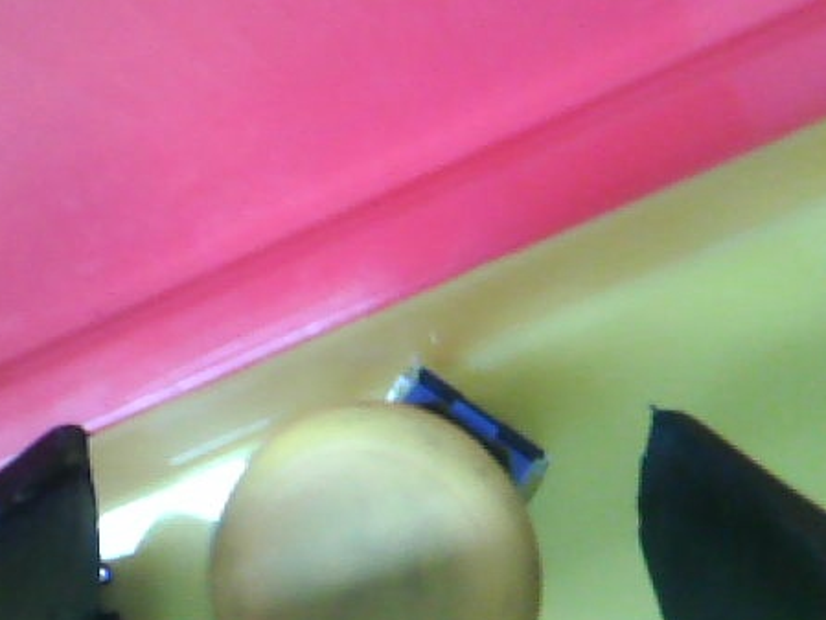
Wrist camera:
**Question:** Find the gripper displacement, left-right and up-down in the camera view, that aligns it with the yellow tray near column 738, row 300. Measure in inches.
**Answer:** 2.6 inches right, then 0.0 inches up

**Question:** What would it take, sideways and vertically, for the arm to point at the red tray near column 241, row 59 (inches)?
**Answer:** 1.2 inches left, then 1.5 inches up

**Question:** how much further does the gripper need to advance to be level with the red tray near column 241, row 59
Measure in inches.
**Answer:** 3.9 inches

**Question:** How far ahead of your fingertips is the yellow tray near column 738, row 300, counting only the way the gripper faces (inches)?
**Answer:** 2.3 inches

**Question:** How far would the fingers have to move in a straight line to touch the yellow button (inches)?
**Answer:** 0.6 inches

